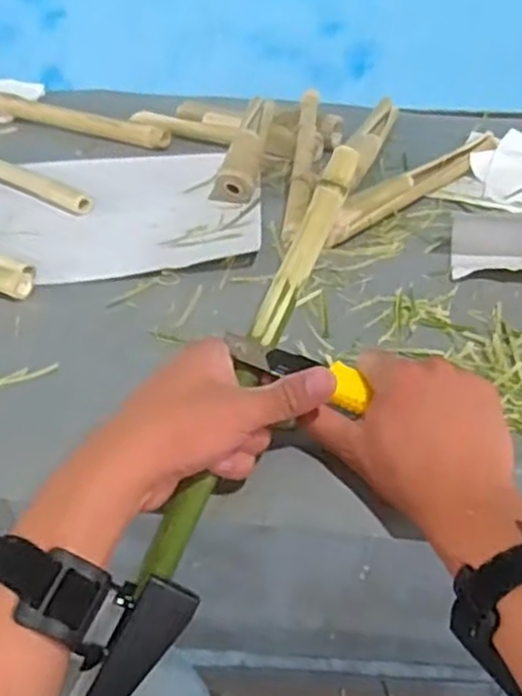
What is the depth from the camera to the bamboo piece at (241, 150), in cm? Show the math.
Edges: (260, 98), (230, 202)
Real size across the view ≈ 11.0 cm
Size in the image = √((260 − 230)² + (202 − 98)²) = 108 px
Focal length ≈ 740 px
Depth = focal length × real size ÷ size in the image = 740 × 11.0 ÷ 108 = 75.4 cm
